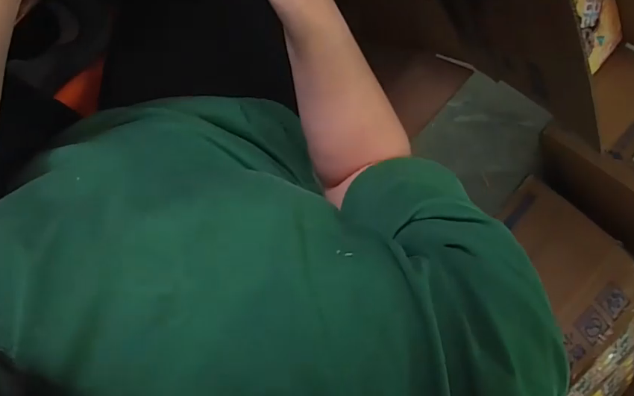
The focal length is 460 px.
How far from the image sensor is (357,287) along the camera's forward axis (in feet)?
0.742

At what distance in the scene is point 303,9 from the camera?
0.982 ft

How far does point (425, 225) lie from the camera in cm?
27.2

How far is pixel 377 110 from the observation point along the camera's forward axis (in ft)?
1.214

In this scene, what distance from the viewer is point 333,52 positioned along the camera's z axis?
326mm
